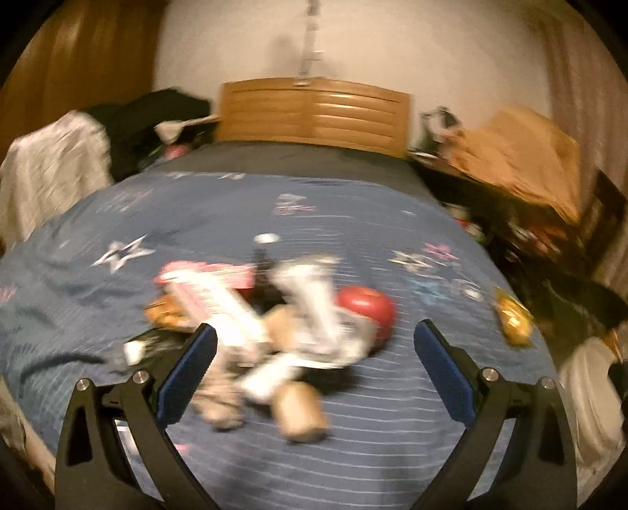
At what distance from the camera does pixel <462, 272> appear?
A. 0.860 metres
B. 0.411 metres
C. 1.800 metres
B
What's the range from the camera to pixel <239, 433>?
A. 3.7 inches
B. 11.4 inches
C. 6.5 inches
C
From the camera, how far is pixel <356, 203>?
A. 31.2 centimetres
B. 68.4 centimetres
B
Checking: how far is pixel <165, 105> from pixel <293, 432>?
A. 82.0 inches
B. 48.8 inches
A
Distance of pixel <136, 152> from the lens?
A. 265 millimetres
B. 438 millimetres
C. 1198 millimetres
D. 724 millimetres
C
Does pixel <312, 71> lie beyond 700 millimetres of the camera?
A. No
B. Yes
B
